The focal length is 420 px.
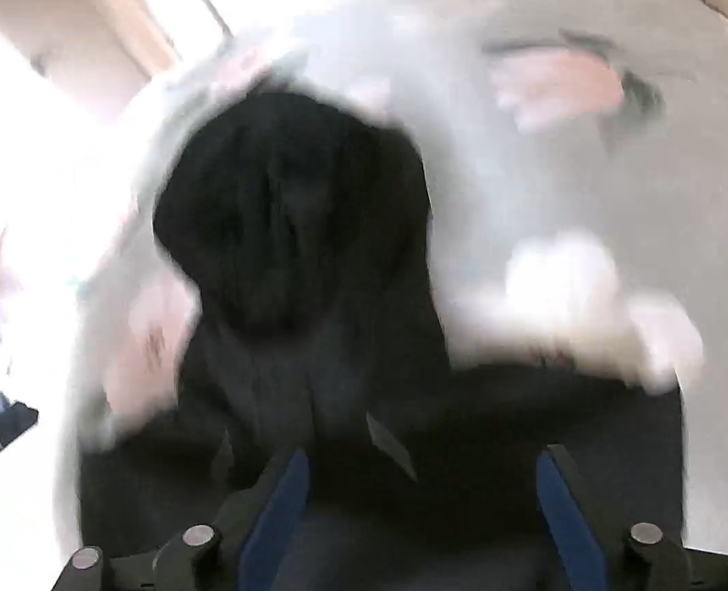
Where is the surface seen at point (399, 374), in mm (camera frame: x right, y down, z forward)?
(24, 52, 277)

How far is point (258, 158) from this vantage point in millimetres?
318

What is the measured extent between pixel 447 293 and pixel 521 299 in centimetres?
5.9

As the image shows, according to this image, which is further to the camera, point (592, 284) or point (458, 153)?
point (458, 153)

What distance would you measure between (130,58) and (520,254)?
3158 millimetres

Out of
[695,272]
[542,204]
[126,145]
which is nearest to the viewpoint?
[695,272]

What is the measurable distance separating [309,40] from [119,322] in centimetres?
66.2

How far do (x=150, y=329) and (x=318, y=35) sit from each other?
685 mm

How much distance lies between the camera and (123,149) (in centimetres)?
86.9

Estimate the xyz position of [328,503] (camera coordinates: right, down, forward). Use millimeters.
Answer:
(-26, 132, 248)

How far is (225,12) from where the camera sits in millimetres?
1500

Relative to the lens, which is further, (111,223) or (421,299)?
(111,223)

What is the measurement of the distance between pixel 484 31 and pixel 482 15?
0.276ft

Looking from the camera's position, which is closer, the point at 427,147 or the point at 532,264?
the point at 532,264

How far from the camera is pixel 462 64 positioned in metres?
0.521

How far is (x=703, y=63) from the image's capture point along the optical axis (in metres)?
0.388

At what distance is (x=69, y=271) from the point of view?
646mm

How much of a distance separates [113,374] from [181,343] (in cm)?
12.4

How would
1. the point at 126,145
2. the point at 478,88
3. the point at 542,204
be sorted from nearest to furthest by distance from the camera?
the point at 542,204, the point at 478,88, the point at 126,145

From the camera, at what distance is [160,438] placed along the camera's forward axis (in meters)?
0.333

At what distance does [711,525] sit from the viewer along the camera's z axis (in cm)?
17.1

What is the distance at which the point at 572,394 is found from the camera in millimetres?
235

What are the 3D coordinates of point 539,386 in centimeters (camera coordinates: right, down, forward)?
(11.1, 5.7, 24.6)
